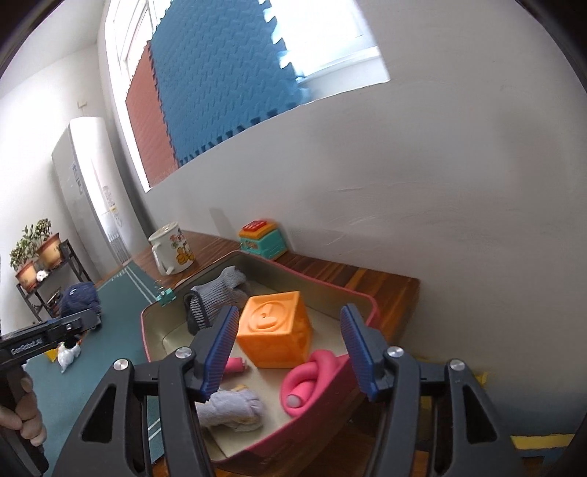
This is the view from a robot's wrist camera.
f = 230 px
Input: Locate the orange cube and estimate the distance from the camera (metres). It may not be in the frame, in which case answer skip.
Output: (275, 334), 0.172 m
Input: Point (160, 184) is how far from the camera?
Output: 0.804 m
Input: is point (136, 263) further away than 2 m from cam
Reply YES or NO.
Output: NO
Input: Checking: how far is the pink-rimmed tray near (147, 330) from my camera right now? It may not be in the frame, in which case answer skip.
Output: 0.229 m
